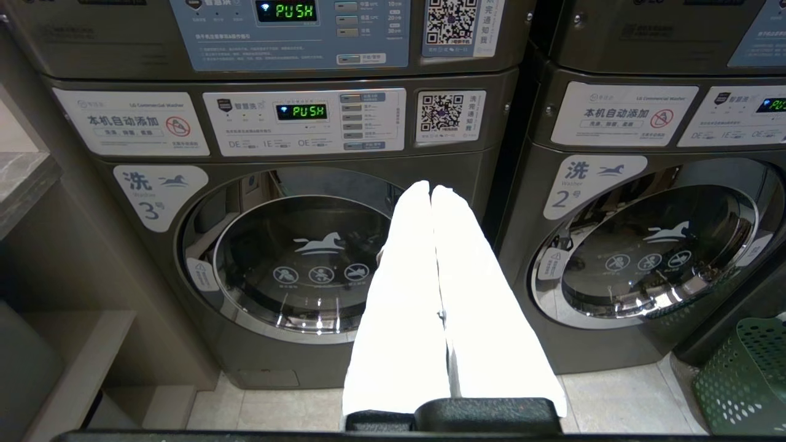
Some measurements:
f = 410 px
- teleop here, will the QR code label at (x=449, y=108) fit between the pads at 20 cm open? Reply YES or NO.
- YES
